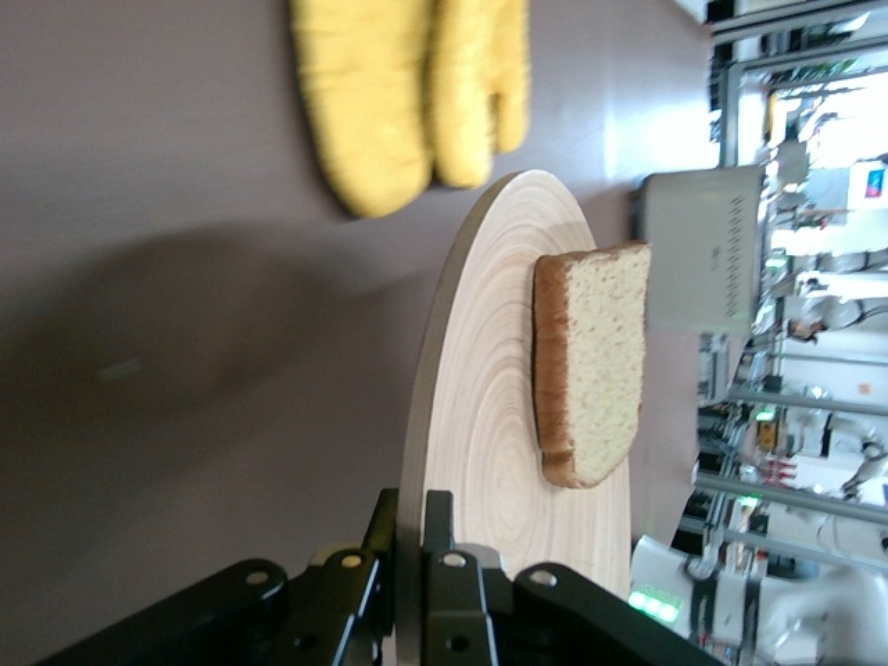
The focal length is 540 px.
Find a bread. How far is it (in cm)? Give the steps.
Location: (587, 292)
Opposite edges: (580, 488), (593, 251)
Apparent size = √((593 − 580)² + (488 − 251)²) = 237 px
Actual size ≈ 11.4 cm
Depth = focal length × actual size ÷ apparent size = 540 × 11.4 ÷ 237 = 26.0 cm
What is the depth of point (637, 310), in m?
0.271
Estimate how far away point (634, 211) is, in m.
0.822
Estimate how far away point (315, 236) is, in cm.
30.0
